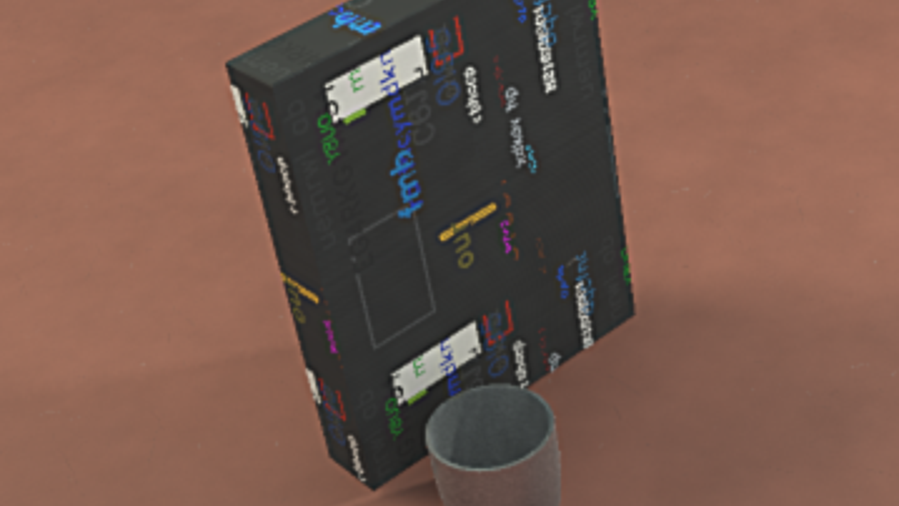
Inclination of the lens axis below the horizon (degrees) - 34°
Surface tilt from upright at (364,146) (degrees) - 0°
